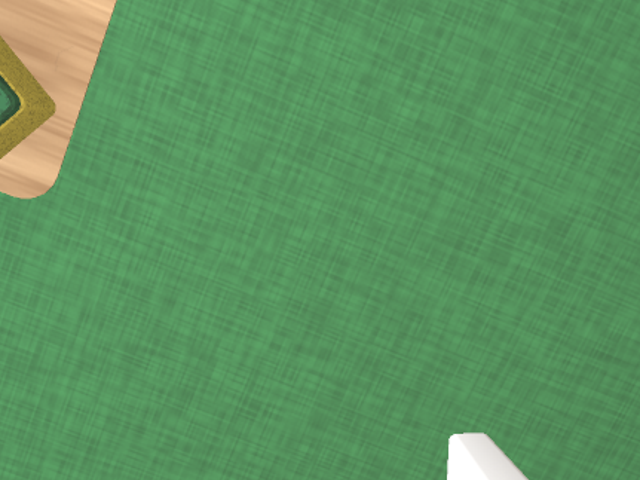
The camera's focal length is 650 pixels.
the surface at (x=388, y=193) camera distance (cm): 22
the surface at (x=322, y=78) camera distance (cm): 21
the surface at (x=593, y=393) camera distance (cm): 23
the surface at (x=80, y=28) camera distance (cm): 20
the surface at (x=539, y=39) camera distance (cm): 21
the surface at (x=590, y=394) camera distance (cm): 23
